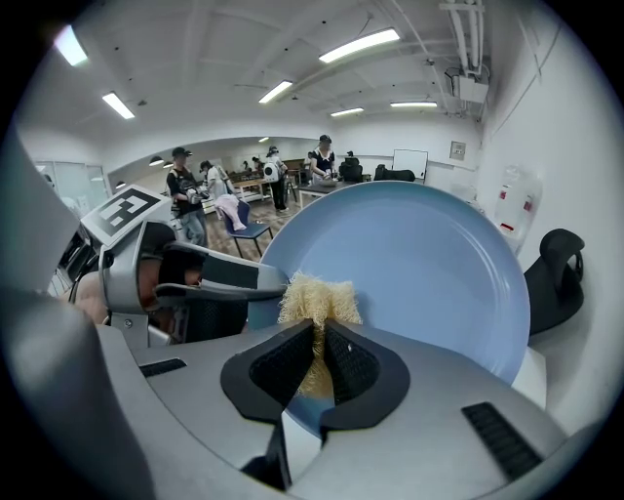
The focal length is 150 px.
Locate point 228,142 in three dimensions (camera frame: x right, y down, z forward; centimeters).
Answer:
(-302.5, -359.0, 378.8)

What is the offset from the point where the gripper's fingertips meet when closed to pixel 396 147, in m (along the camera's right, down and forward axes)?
(2.636, -3.568, 4.034)

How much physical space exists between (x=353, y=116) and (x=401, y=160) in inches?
104.64

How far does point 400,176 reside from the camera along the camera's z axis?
1.249 meters

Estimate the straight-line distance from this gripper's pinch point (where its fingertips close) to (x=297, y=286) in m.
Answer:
0.029

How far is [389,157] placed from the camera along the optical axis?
14.855ft

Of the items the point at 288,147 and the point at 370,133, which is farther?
the point at 288,147

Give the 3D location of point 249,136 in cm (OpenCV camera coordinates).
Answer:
(-222.9, -359.7, 371.1)

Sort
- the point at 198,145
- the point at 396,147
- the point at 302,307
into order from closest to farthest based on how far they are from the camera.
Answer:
the point at 302,307
the point at 198,145
the point at 396,147

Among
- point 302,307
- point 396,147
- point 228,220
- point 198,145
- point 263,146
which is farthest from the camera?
point 263,146

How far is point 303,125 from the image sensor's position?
453.5 centimetres

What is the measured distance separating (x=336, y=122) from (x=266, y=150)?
318.7 cm

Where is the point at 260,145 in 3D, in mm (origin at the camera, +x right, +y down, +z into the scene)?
(-2210, -3908, 4646)

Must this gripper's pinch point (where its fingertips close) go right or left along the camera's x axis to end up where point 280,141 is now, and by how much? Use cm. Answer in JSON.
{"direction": "left", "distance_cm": 155.2}

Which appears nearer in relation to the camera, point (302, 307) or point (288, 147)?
point (302, 307)

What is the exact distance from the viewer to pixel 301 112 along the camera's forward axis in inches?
165.19

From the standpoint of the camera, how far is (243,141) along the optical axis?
402.3 centimetres

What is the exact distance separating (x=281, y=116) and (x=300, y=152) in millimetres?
1870

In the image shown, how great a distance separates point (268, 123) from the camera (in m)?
3.816

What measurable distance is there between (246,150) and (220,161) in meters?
0.986

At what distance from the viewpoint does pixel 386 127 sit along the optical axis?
400.0cm

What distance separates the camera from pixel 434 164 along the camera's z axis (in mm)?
3558

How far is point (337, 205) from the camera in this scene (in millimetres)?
177

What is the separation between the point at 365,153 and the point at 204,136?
17.961ft

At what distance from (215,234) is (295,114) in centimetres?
488.7

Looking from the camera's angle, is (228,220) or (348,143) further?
(348,143)
